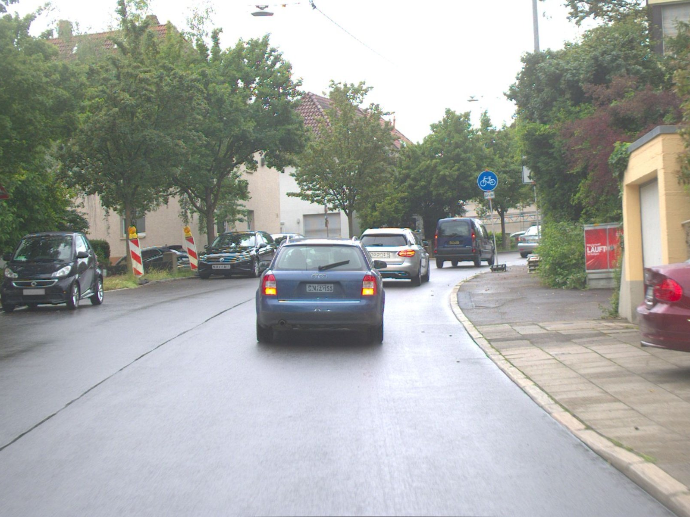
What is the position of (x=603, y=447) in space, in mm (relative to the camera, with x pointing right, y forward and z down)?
(1825, 10417, 1331)

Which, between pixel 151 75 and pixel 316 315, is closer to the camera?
pixel 316 315

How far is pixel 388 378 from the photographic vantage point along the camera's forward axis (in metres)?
15.4

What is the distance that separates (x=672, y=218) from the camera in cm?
2058

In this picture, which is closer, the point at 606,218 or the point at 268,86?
the point at 606,218

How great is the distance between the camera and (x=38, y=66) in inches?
1141

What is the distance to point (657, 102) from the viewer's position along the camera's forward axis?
99.6 feet

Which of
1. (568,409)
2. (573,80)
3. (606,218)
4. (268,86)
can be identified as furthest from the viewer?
(268,86)

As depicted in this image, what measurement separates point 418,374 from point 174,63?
36994 mm

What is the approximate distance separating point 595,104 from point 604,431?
24.1 metres

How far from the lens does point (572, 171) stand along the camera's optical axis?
33.6 metres

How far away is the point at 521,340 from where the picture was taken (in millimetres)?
19669

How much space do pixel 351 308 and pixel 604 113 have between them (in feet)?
54.0

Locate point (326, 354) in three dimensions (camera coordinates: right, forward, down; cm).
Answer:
(-22, 1797, 116)

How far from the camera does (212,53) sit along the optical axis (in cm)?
5365

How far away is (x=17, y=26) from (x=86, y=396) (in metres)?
16.3

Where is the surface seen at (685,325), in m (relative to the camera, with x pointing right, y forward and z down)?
(3.13, 13.52, 0.61)

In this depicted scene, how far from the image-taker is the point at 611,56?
34.4m

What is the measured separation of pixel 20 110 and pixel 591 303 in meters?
11.8

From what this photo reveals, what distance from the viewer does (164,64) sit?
44.9 metres

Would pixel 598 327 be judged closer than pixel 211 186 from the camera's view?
Yes

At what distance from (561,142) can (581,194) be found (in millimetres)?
1512

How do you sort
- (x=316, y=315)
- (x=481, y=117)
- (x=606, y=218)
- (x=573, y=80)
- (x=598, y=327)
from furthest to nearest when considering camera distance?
(x=481, y=117), (x=573, y=80), (x=606, y=218), (x=598, y=327), (x=316, y=315)
